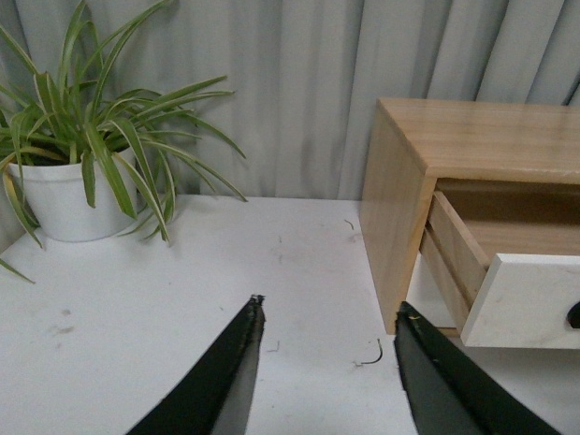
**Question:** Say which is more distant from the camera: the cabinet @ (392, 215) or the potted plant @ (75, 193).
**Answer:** potted plant

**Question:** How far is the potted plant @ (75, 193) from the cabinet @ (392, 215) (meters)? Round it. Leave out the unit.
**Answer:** 0.42

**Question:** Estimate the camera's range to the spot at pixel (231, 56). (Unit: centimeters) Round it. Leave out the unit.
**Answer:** 58

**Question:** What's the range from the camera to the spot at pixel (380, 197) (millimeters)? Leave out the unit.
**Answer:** 498

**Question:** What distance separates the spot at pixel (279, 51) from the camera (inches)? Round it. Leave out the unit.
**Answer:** 23

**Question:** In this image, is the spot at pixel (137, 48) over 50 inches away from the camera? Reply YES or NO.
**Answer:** NO

